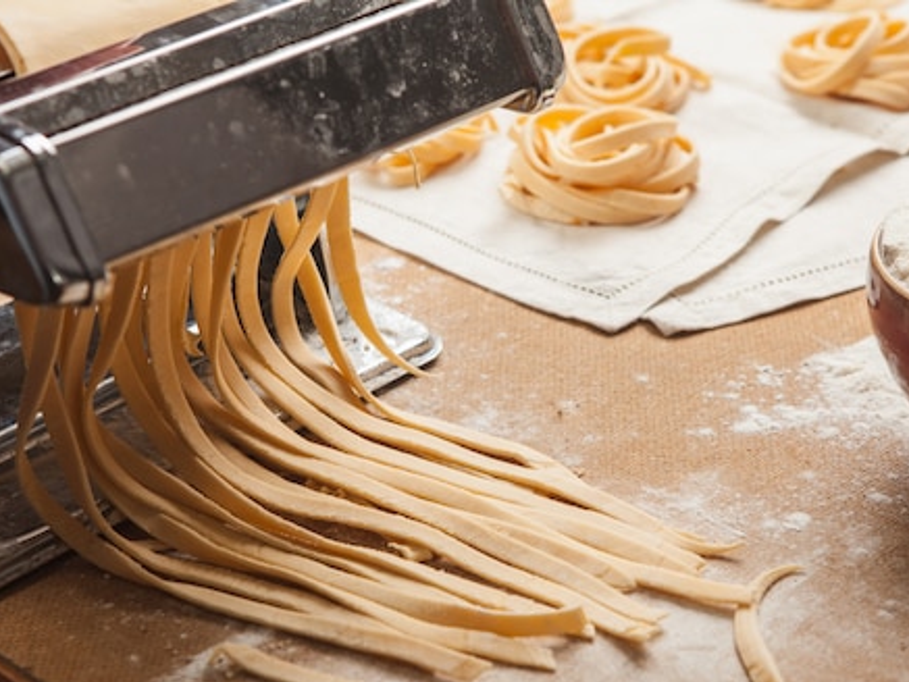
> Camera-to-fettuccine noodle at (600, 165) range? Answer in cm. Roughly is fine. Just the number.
98
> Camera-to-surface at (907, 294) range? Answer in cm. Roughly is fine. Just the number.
77
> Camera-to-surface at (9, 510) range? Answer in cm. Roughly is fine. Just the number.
81
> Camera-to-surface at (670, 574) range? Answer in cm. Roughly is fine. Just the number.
77
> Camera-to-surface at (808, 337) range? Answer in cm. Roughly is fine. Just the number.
90
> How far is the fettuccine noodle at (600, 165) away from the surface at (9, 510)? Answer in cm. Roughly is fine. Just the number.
29
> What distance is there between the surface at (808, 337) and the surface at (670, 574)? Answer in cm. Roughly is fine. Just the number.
16
